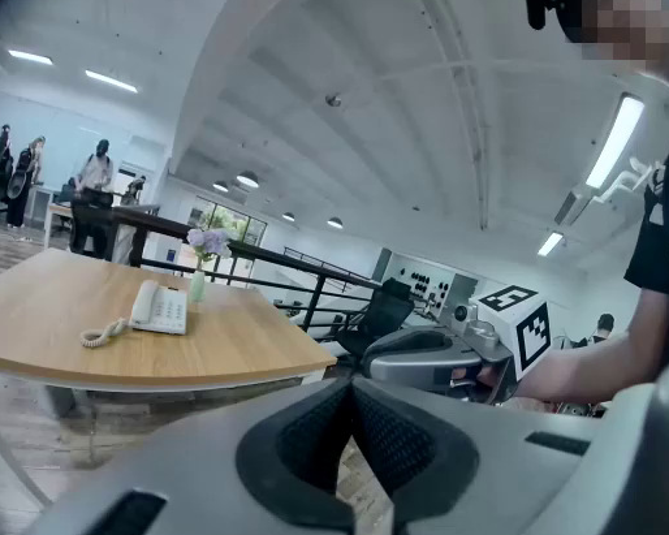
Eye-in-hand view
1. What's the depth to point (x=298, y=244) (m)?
7.05
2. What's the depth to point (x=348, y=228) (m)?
6.47
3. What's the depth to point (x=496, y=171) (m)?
2.40
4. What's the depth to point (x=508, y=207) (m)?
3.08
